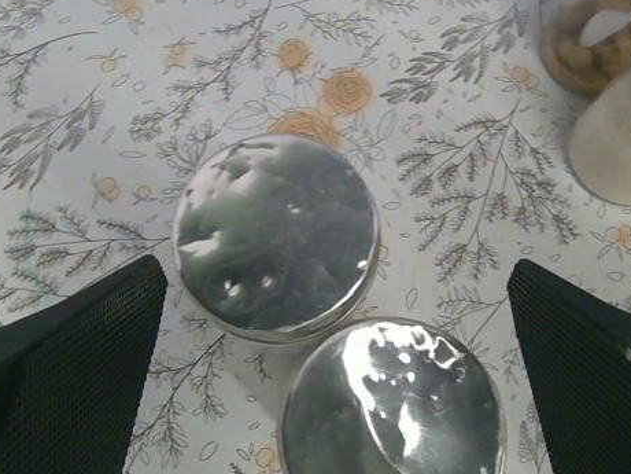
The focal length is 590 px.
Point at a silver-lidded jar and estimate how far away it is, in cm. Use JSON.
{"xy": [277, 226], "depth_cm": 15.9}
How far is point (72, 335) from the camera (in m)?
0.10
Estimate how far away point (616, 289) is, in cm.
31.4
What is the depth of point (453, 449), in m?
0.14
